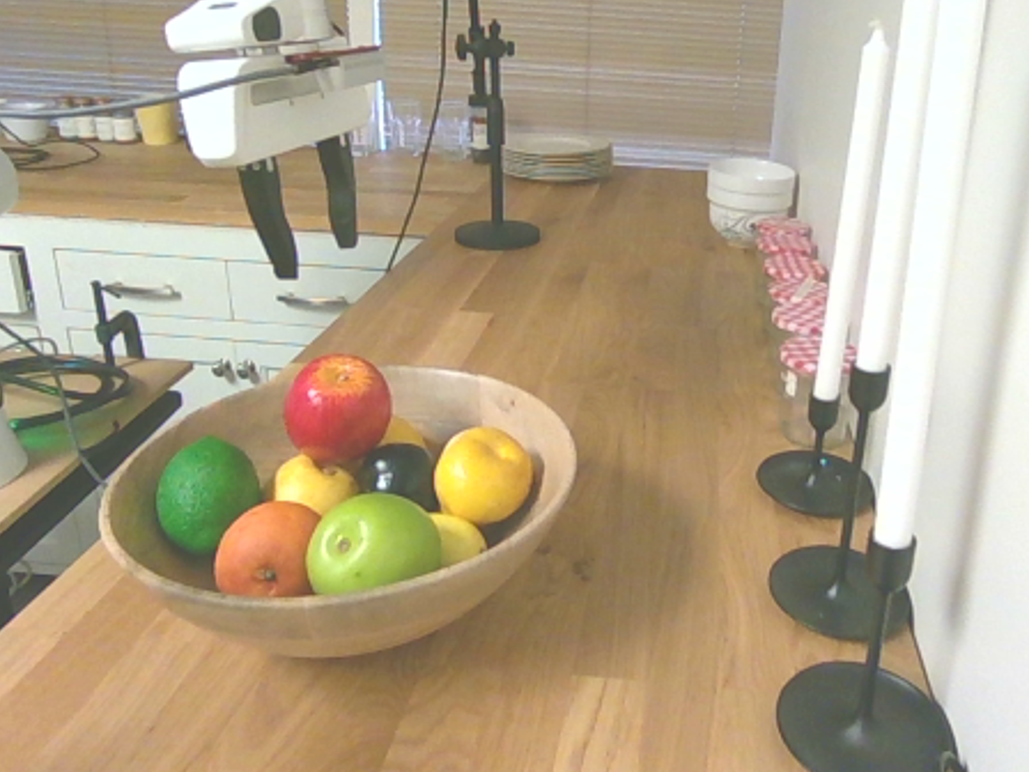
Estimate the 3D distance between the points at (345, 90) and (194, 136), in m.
0.161
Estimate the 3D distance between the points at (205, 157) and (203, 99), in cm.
4.0
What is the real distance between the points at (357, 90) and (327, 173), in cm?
7.7
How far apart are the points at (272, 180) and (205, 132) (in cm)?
6.5
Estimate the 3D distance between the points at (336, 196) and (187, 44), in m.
0.185
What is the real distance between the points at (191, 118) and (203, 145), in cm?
2.0
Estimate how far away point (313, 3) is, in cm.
67.3
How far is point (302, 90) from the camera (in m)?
0.700
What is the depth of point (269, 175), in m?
0.671
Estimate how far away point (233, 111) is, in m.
0.617
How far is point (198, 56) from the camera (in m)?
0.623
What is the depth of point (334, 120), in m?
0.742
